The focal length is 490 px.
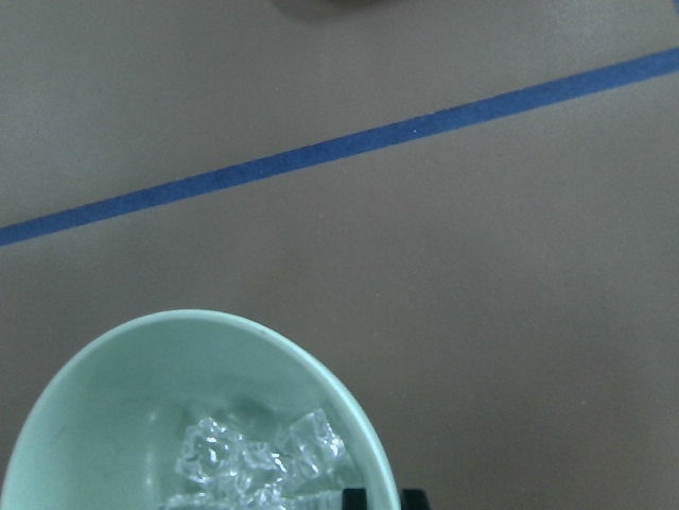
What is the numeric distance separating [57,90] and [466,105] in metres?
0.21

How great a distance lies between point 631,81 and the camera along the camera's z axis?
192 mm

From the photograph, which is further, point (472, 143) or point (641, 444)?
point (472, 143)

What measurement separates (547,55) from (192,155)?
16.3 centimetres

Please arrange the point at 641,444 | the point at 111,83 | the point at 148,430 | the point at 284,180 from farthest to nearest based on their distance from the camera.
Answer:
1. the point at 111,83
2. the point at 284,180
3. the point at 148,430
4. the point at 641,444

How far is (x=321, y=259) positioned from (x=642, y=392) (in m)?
0.13

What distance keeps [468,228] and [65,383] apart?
16.5 centimetres

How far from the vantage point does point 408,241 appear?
20.1 centimetres

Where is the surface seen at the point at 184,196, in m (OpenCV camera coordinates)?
(-0.074, -0.027, 0.231)

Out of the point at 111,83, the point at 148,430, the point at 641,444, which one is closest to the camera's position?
the point at 641,444

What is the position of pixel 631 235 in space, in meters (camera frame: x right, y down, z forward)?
(0.108, -0.007, 0.182)

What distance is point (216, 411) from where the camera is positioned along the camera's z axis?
197mm

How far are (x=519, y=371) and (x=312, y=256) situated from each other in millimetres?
93

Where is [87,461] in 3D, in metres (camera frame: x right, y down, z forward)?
(-0.097, 0.080, 0.187)

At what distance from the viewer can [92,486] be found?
18.7cm

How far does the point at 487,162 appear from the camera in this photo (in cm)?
19.9

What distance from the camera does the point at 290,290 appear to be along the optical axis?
0.21 meters

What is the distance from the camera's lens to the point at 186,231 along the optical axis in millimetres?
227

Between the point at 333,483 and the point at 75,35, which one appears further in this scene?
the point at 75,35

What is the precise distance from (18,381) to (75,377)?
2.96 inches

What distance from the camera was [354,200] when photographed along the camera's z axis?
21.0cm

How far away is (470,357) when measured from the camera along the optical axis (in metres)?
0.19
